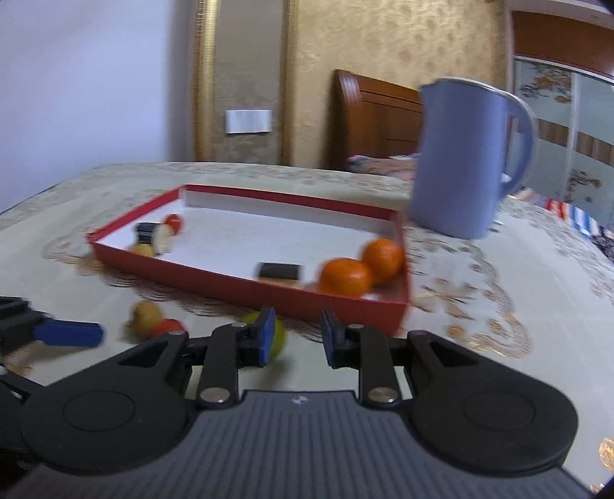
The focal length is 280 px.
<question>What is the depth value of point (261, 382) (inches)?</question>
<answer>6.4 in</answer>
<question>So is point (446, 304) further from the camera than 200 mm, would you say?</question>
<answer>yes</answer>
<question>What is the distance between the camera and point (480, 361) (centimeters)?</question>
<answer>6.3 cm</answer>
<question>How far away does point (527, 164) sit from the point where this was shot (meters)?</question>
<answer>0.332 m</answer>
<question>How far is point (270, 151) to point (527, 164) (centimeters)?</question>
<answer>94.2 cm</answer>
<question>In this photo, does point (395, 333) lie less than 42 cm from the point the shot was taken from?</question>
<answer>yes</answer>
